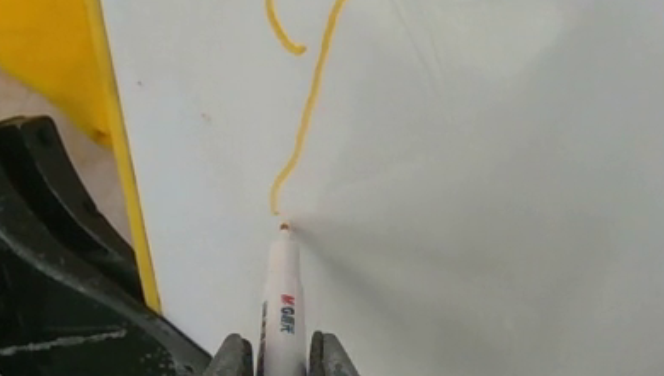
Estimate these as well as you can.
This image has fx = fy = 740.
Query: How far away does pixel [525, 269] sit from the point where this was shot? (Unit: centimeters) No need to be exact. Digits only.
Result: 17
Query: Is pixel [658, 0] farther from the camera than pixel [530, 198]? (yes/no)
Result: no
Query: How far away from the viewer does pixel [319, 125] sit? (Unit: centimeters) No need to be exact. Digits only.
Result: 19
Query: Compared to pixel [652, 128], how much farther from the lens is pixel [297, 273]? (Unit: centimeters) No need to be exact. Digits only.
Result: 3
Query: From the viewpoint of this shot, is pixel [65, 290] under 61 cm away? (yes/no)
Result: yes
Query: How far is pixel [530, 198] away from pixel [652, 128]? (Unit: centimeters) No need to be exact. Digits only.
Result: 3
